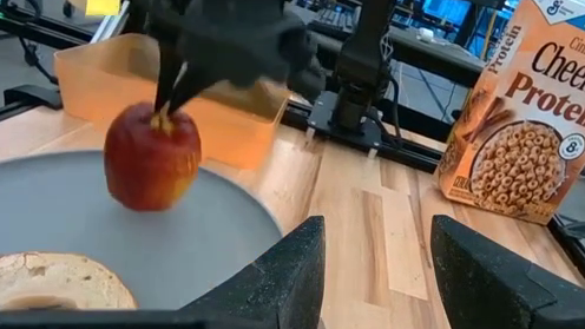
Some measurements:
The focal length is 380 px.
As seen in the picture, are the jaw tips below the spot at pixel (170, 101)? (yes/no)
Yes.

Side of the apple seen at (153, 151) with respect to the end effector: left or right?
Left.

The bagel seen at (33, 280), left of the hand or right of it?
Left.

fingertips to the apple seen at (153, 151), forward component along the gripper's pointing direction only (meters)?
0.176 meters.

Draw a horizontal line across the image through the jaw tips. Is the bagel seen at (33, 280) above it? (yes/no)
No.

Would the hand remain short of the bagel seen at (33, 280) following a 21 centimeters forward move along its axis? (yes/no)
No.

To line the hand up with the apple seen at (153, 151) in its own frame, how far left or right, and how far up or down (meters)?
0.155 meters left / 0.036 meters down.

